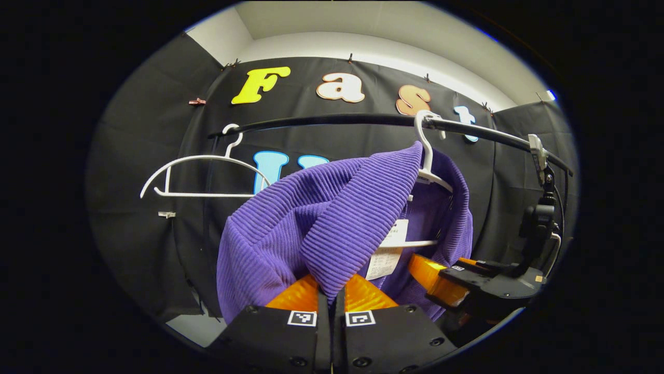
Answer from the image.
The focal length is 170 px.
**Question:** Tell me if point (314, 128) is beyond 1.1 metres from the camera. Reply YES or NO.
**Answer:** NO.

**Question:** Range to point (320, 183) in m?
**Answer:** Its depth is about 0.128 metres.

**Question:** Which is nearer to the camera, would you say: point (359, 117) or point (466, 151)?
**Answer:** Looks like point (359, 117).

